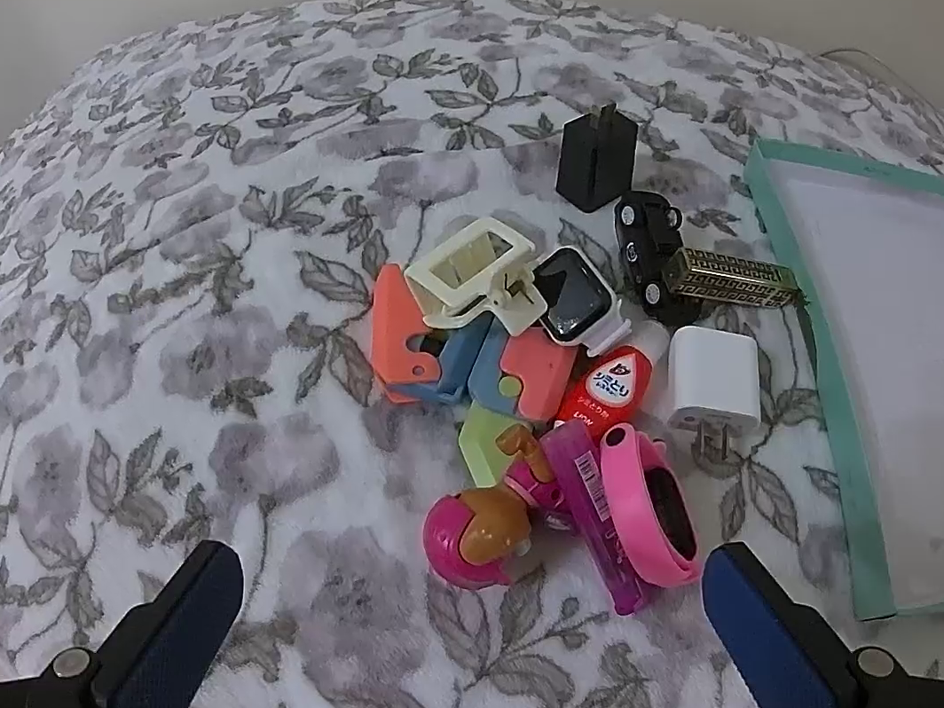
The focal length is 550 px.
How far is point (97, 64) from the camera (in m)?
0.535
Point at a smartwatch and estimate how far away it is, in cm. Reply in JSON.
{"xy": [583, 307], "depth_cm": 23.0}
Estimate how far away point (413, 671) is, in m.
0.200
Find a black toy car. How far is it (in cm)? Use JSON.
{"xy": [647, 223], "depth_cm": 25.9}
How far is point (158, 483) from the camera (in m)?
0.243
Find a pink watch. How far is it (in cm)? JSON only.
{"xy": [651, 519], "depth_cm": 18.1}
